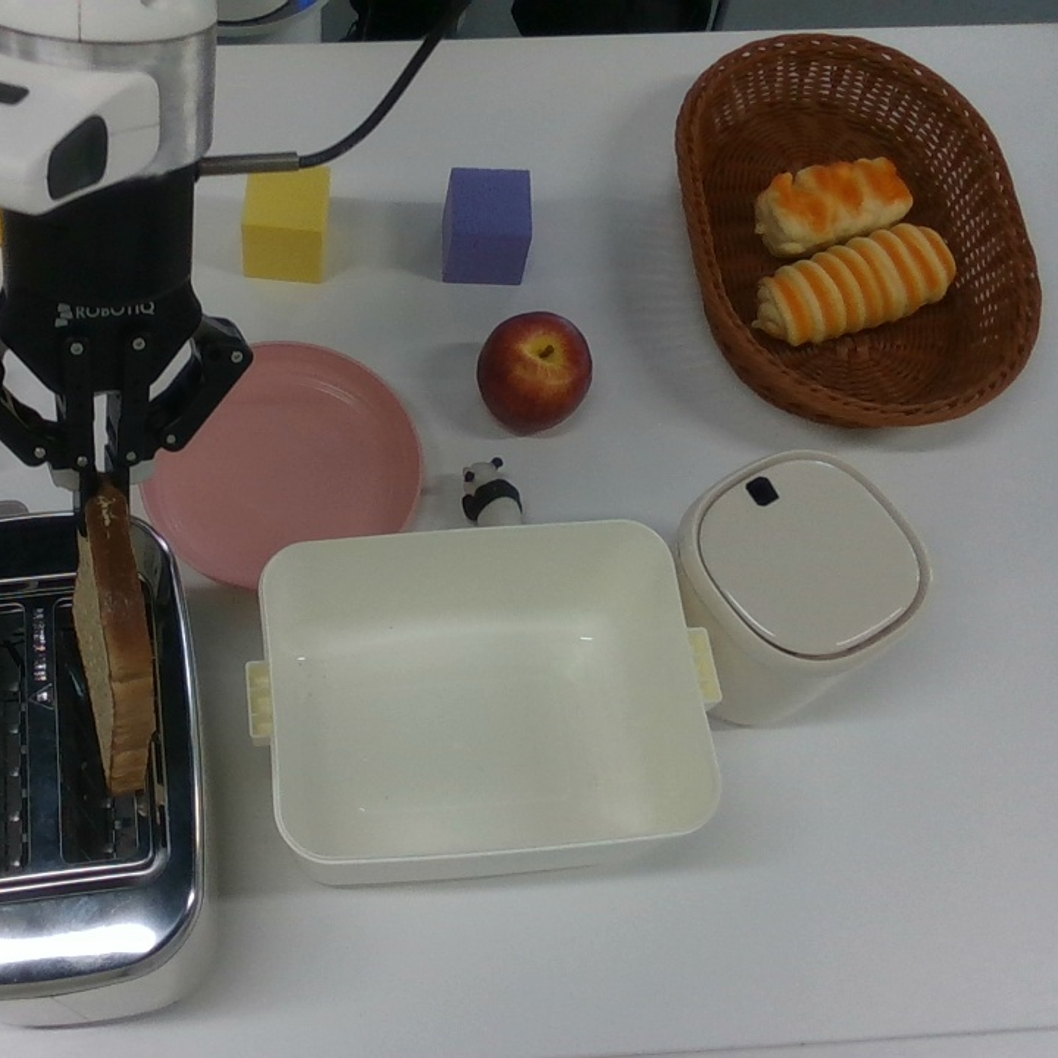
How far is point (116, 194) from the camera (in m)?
0.479
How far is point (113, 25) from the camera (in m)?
0.431
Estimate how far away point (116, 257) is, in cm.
48.8
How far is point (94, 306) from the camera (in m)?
0.498
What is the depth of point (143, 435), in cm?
56.8
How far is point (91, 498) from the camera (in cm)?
58.1
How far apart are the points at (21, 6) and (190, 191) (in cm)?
9.5
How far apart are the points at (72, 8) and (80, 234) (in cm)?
8.1
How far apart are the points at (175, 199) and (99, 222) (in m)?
0.032
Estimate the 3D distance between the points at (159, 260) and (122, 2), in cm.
9.9
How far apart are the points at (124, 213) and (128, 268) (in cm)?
2.2
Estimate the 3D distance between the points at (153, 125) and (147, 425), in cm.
15.6
